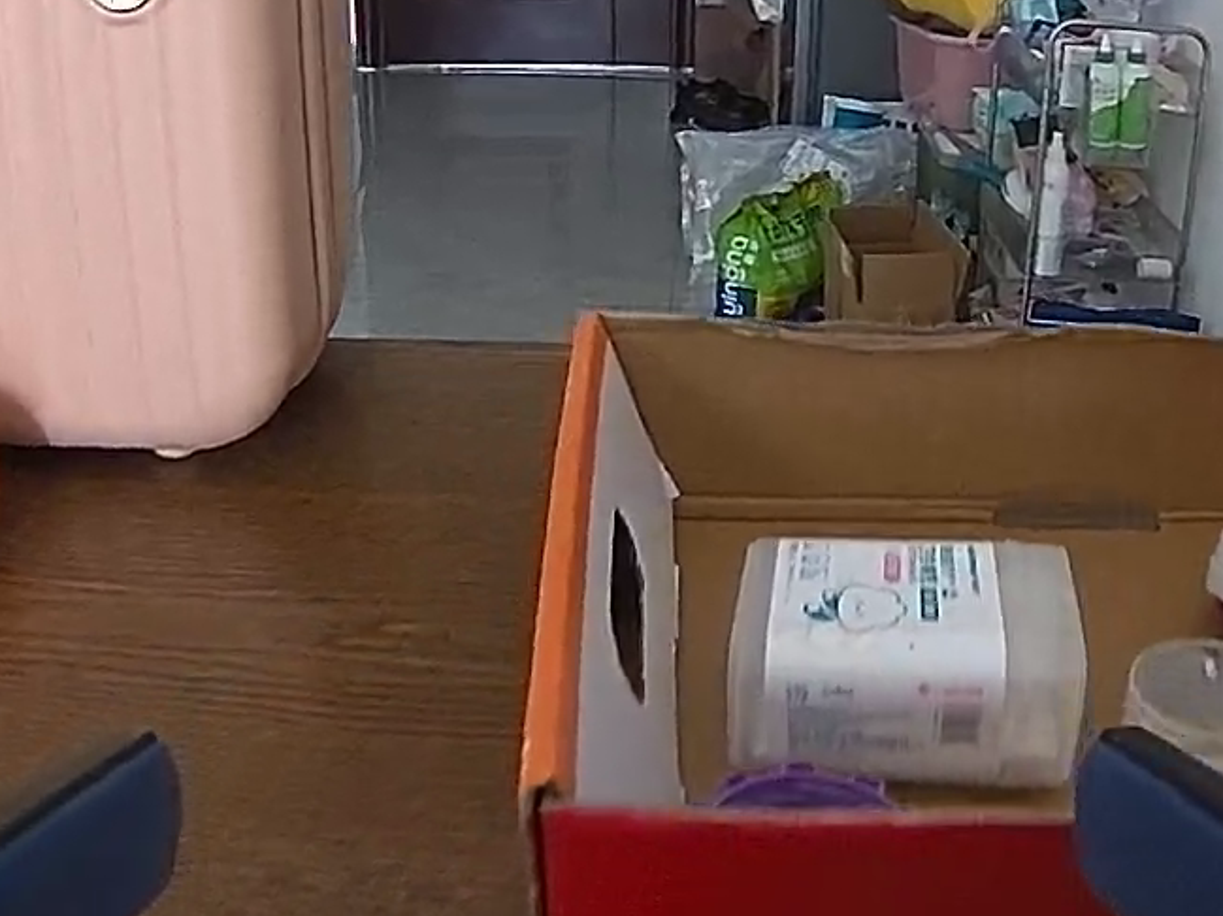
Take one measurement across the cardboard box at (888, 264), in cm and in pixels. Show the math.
Real span ≈ 23.5 cm
Endpoints: (824, 264), (969, 264)
Span in pixels = 969 - 824 = 145 px
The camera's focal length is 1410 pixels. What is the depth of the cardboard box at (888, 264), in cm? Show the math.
Depth = focal length · real span / span in pixels = 1410 · 23.5 / 145 = 228.5 cm
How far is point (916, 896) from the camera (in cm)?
22.8
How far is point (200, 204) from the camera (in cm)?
43.1
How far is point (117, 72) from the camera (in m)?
0.411
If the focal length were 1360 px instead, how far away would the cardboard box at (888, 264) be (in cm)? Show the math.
Depth = focal length · real span / span in pixels = 1360 · 23.5 / 145 = 220.4 cm
